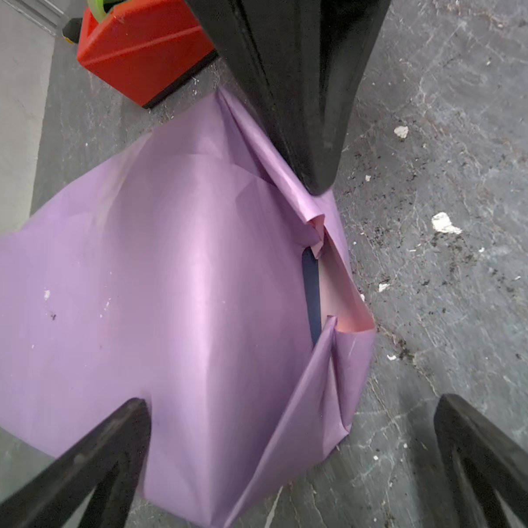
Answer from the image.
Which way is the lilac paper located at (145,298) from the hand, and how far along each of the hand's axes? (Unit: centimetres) 5.0 to the left; 2.8 up; 2.4 forward
